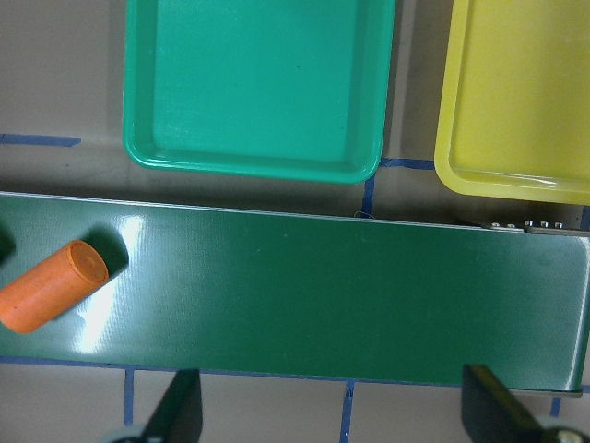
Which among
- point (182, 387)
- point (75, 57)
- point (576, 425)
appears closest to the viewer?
point (182, 387)

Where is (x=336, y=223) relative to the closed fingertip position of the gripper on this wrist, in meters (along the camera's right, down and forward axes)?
(0.023, -0.056, 0.223)

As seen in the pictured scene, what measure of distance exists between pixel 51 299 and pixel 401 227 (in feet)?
1.029

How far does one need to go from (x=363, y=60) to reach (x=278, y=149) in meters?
0.122

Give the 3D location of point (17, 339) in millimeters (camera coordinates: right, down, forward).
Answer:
(-260, 110, 398)

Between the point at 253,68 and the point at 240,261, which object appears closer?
the point at 240,261

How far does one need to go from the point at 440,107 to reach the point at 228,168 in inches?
8.82

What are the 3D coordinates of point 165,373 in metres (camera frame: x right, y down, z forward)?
(-0.145, 0.167, 0.473)

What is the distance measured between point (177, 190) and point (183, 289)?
112mm

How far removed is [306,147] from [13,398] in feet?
1.405

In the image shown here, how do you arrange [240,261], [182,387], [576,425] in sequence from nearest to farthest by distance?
[182,387] < [240,261] < [576,425]

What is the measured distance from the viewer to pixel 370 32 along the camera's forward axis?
0.422 meters

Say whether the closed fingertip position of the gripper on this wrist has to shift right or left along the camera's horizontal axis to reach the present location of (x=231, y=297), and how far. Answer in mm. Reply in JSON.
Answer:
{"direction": "left", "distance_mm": 71}

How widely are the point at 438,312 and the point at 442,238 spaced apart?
69 millimetres

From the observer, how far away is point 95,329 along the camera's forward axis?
397 mm

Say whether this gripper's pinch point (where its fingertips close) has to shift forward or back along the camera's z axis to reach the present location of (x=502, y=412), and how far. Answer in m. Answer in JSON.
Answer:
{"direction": "back", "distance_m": 0.045}

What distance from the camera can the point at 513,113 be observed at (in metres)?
0.439

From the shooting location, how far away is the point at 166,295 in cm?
39.3

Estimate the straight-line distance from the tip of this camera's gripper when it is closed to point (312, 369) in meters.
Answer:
0.256

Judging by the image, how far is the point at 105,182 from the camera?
0.446 meters

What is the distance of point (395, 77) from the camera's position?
435 mm

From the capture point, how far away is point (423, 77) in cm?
43.5

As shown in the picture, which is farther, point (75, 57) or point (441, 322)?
point (75, 57)

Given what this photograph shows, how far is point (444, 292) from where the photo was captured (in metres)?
0.393

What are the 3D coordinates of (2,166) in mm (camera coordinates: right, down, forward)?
(-306, -57, 443)

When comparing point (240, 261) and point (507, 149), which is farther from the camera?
point (507, 149)

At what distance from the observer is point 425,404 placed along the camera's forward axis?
1.580 feet
